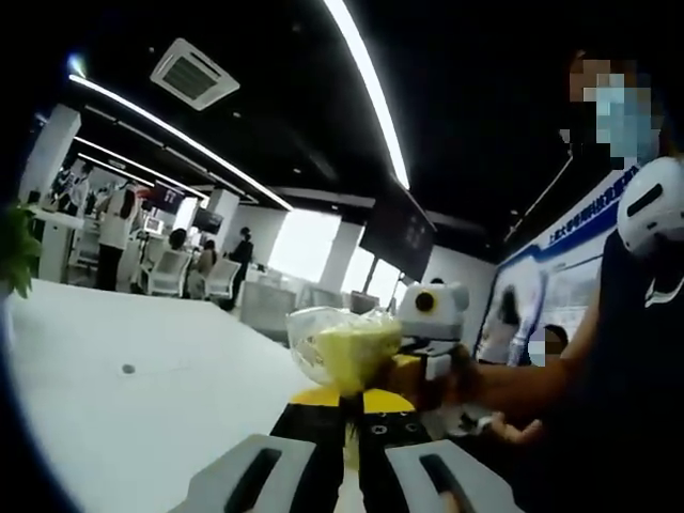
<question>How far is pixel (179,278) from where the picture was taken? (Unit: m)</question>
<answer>approx. 1.975 meters</answer>
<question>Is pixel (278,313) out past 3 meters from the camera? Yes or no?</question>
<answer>no</answer>
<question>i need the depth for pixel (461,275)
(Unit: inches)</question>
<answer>approx. 153.3 inches</answer>
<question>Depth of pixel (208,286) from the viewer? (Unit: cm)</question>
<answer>approx. 249.1 centimeters</answer>
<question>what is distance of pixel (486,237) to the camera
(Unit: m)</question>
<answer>approx. 3.552 meters</answer>
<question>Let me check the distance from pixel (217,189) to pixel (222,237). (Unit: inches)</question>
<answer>approx. 53.7 inches</answer>
